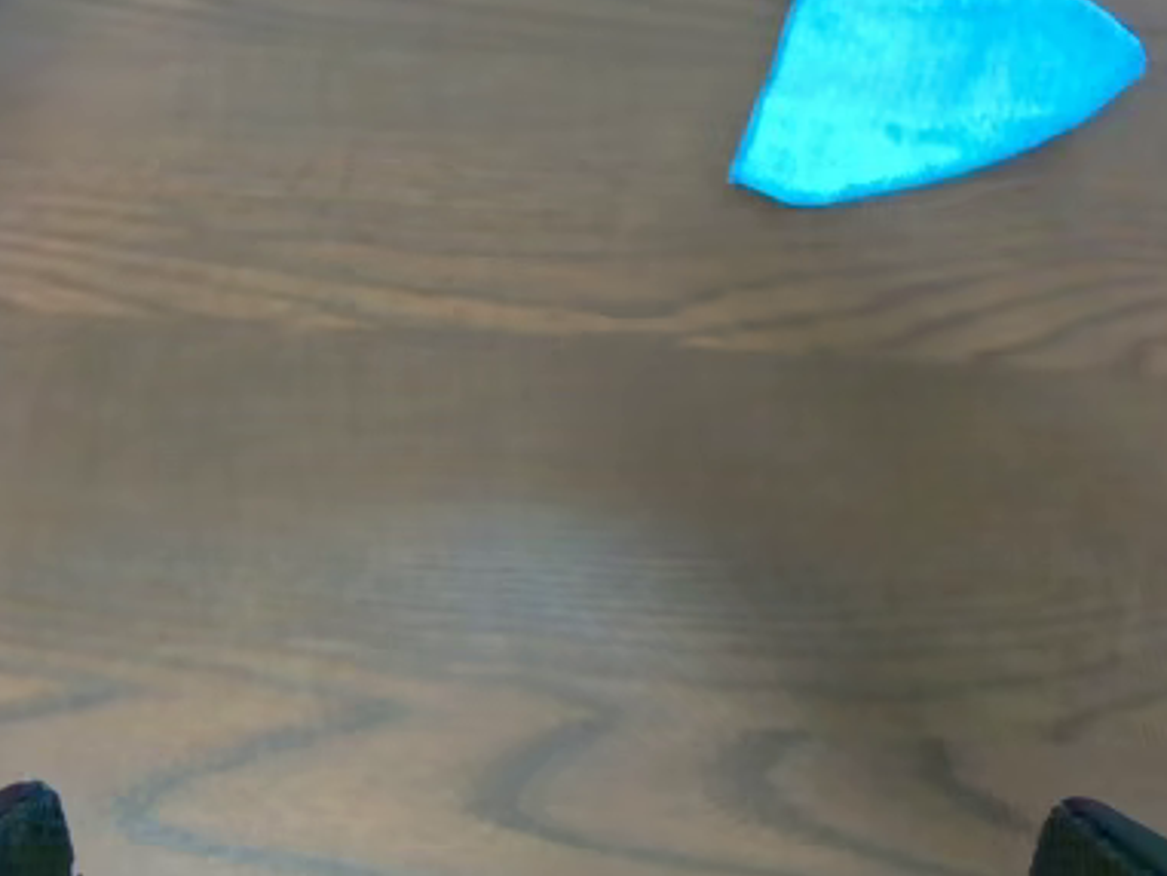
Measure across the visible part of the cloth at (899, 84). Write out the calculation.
True span ≈ 18.3 cm
Opposite edges: (767, 84), (1128, 84)
Span in pixels = 1128 − 767 = 361 px
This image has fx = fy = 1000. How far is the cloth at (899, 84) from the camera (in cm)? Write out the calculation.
Depth = focal length × true span ÷ span in pixels = 1000 × 18.3 ÷ 361 = 50.7 cm
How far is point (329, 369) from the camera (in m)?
0.458
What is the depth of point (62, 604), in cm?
40.7
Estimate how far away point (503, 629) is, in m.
0.406
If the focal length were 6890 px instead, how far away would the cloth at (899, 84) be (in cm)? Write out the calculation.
Depth = focal length × true span ÷ span in pixels = 6890 × 18.3 ÷ 361 = 349.3 cm
